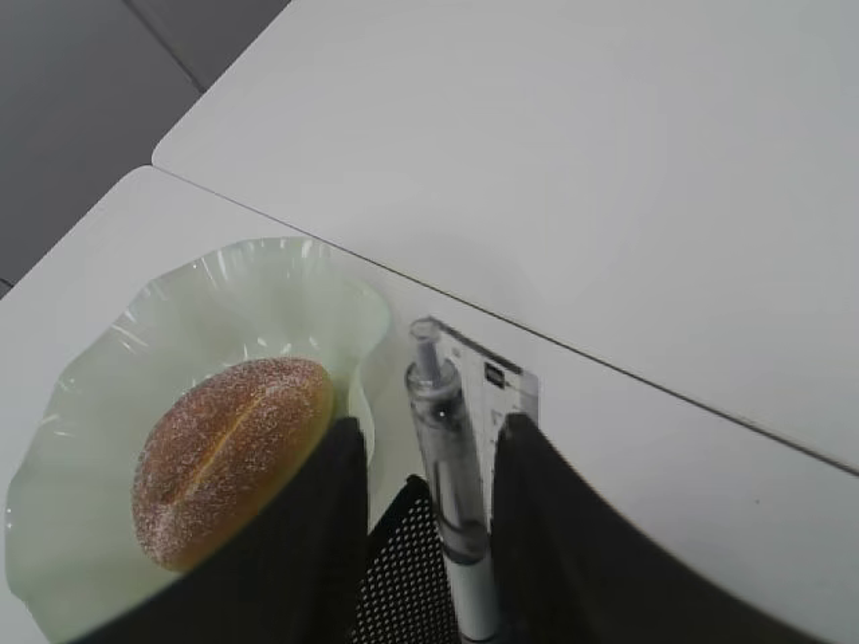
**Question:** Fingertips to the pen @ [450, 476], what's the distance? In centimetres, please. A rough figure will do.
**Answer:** 1 centimetre.

